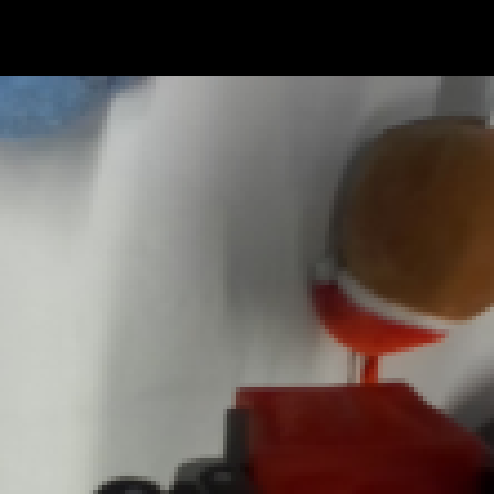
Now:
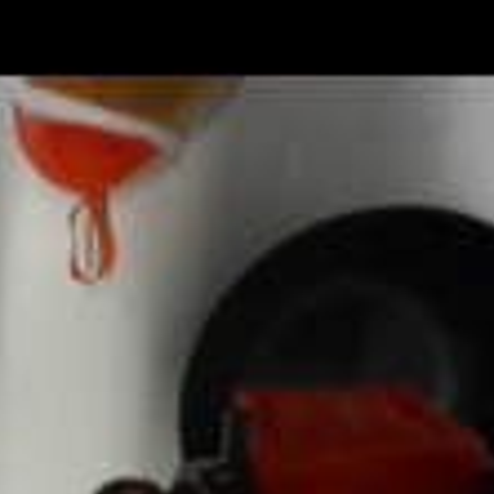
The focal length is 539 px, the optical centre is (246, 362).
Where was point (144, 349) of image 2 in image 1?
hidden
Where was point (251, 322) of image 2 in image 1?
hidden
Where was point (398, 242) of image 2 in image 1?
out of view
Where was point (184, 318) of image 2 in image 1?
hidden
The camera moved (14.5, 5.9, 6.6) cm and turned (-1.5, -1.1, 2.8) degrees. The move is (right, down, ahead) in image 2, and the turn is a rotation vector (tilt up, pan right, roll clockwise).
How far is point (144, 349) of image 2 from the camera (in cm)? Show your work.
In image 1: hidden, so can't triangulate
Depth ~ 27.1 cm
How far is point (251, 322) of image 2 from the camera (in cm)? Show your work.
In image 1: hidden, so can't triangulate
Depth ~ 24.9 cm
